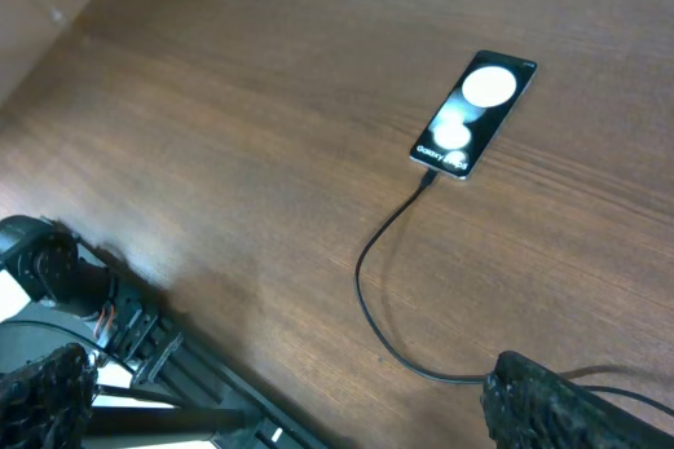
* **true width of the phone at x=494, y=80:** 3 inches
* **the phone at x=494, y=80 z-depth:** 19 inches
